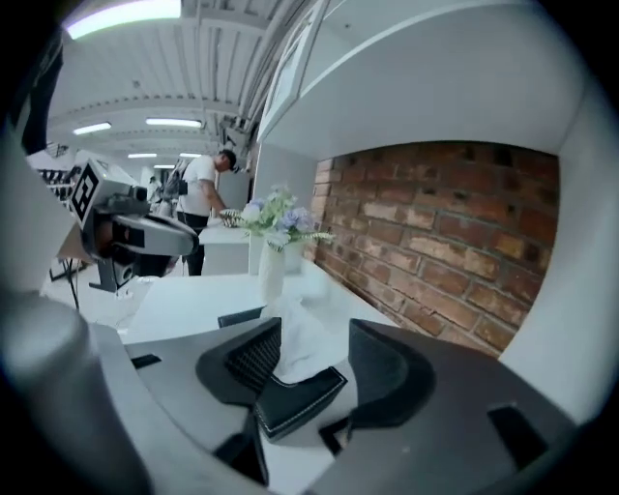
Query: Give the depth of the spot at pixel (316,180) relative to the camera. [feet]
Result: 2.2 feet
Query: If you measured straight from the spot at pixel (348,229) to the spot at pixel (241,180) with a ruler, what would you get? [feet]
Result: 7.5 feet
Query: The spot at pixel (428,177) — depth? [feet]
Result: 0.9 feet
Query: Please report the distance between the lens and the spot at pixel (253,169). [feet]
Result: 7.2 feet
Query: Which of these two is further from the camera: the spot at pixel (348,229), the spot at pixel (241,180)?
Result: The spot at pixel (241,180)
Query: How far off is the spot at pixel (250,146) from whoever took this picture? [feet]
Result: 8.8 feet
